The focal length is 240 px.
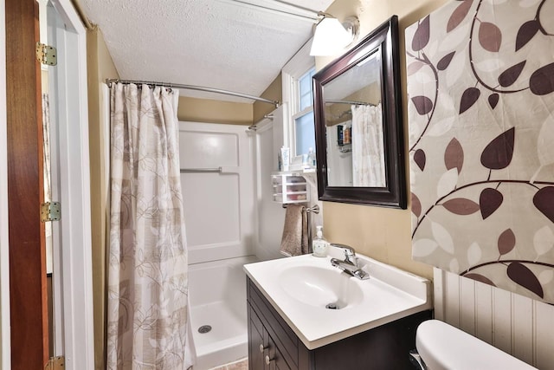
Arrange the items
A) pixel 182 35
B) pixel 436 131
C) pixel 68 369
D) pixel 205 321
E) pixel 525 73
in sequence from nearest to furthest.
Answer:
pixel 525 73, pixel 436 131, pixel 68 369, pixel 182 35, pixel 205 321

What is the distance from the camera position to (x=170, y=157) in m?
1.64

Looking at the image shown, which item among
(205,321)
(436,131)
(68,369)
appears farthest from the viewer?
(205,321)

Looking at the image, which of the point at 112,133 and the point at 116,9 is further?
the point at 112,133

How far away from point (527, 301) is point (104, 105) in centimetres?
201

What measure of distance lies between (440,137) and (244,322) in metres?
2.14

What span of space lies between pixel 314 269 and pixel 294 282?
0.12 metres

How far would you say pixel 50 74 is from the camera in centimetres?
120

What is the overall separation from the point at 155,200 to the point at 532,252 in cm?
173

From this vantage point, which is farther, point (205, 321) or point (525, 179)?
point (205, 321)

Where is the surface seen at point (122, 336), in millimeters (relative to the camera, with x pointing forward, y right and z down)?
(1528, -966, 947)

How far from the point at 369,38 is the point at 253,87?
142cm

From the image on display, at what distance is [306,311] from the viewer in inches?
31.8

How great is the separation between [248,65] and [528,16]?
1624 mm

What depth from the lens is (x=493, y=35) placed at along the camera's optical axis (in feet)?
1.97

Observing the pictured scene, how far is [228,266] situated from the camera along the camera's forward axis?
2559 mm

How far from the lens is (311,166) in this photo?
1.53m

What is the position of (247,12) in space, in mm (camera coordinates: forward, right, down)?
(1305, -159, -919)

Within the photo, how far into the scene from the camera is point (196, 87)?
1716 mm

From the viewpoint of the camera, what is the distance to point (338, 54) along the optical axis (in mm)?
1256

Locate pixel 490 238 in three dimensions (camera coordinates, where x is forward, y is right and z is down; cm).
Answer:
(62, 54, 14)

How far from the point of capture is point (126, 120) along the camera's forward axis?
1.59 metres

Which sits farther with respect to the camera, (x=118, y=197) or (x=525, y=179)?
(x=118, y=197)
